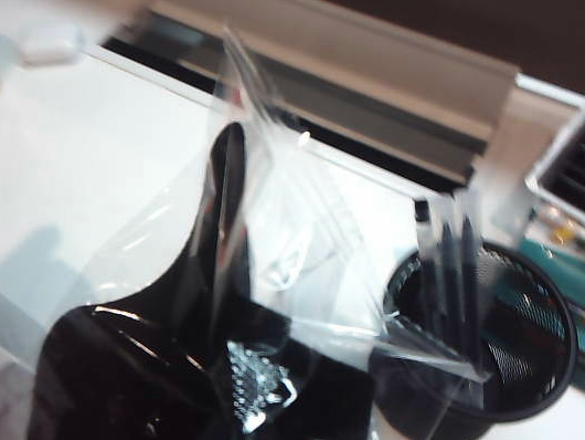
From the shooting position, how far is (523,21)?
1.277 feet

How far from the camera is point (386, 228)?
37.9cm

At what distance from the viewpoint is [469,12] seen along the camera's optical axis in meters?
0.407

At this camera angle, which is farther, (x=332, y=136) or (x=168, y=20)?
(x=168, y=20)

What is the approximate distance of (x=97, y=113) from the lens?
1.462ft

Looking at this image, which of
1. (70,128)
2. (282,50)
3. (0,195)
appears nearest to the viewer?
(0,195)

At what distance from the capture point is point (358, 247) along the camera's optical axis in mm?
366

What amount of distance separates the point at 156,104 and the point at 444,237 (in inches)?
11.96

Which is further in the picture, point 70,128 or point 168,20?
point 168,20

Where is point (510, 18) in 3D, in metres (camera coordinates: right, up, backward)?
(0.170, 0.157, -0.392)

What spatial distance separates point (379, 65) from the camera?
44.5cm

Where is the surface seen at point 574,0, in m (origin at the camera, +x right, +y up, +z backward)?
(0.202, 0.157, -0.358)

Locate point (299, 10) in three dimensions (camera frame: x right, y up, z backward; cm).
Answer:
(0.6, 18.7, -44.8)

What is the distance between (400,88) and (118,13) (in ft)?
0.981

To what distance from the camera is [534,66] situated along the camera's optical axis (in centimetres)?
41.4

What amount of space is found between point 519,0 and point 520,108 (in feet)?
0.313

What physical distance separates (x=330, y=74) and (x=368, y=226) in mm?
169

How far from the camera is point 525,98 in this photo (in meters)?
0.444

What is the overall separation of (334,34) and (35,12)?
1.039 feet

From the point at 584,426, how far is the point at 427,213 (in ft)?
0.589

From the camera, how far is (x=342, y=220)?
38.0 cm

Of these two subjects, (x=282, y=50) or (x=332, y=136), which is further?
(x=282, y=50)

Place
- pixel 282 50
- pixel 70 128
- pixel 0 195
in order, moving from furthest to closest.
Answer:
pixel 282 50, pixel 70 128, pixel 0 195
